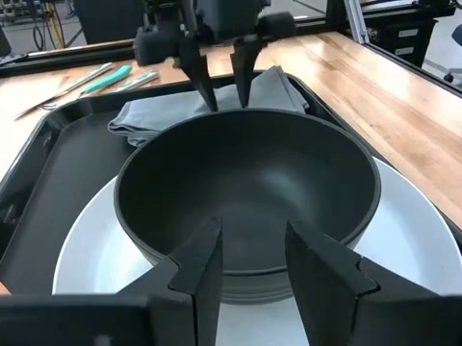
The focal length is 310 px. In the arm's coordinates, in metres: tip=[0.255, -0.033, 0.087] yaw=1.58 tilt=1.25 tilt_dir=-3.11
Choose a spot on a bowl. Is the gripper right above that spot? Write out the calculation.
Bowl: pixel (246, 187)
Spot straight below the gripper: (257, 279)
Error right in the picture ≈ 0.000 m
Error up in the picture ≈ 0.115 m
Picture right, in the arm's axes = (cos(yaw), sin(yaw)) = (cos(1.58), sin(1.58)) = (-0.009, 1.000)
Picture up, in the arm's axes = (-sin(yaw), cos(yaw)) = (-1.000, -0.009)
Move = error right × picture right + error up × picture up = 0.000 × (-0.009, 1.000) + 0.115 × (-1.000, -0.009) = (-0.115, -0.001) m
Target = tip + move = (0.255, -0.033) + (-0.115, -0.001) = (0.140, -0.034) m
Length of the move = √((-0.115)² + (-0.001)²) = 0.115 m
Lined up (within 0.02 m)? 0.115 ≥ 0.02, so no
